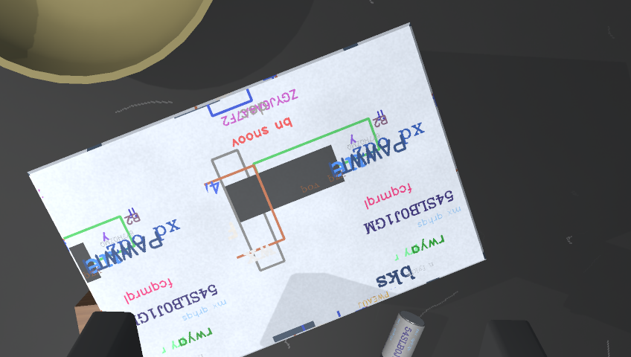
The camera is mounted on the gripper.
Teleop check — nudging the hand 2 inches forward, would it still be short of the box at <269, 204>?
no
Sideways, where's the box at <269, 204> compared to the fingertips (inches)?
left by 0.5
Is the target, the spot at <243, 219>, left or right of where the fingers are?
left
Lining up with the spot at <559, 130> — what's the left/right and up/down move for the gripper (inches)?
right by 4.8 and up by 0.1
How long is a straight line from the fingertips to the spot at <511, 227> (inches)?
6.6
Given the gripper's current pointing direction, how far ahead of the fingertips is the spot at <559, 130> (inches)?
5.5
